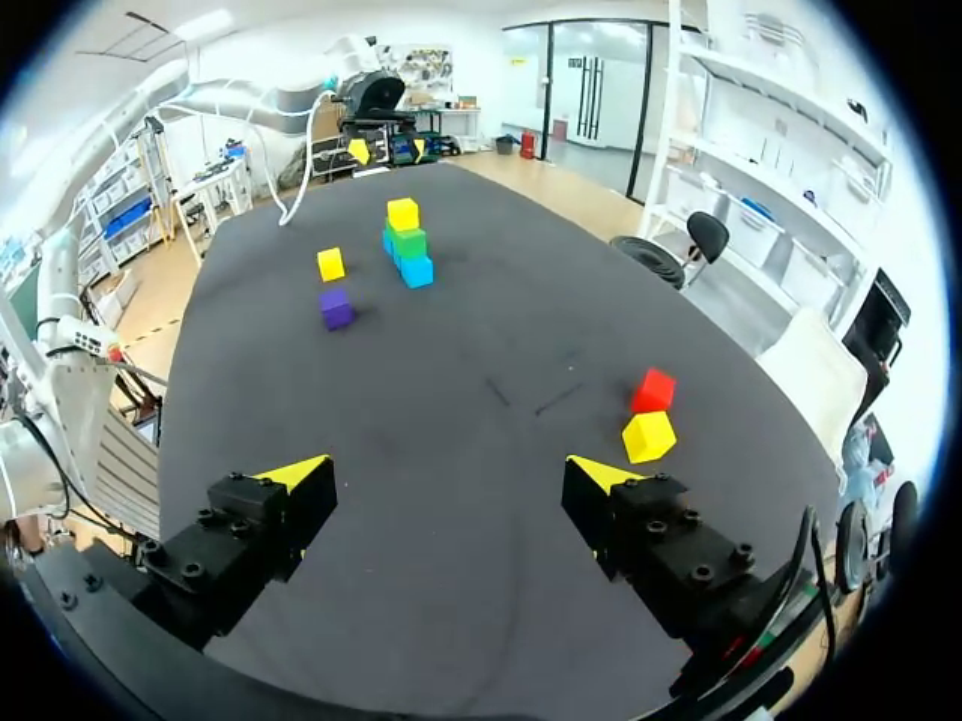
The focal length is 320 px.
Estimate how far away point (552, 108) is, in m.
3.374
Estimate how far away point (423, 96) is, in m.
3.483
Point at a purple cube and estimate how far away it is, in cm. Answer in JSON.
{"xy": [335, 307], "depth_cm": 30.4}
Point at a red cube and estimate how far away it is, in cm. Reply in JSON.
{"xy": [656, 391], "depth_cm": 23.0}
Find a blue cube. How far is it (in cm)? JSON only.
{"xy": [418, 269], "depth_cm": 36.3}
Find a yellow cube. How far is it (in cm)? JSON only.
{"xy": [650, 439], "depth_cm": 19.9}
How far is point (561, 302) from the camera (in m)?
0.358
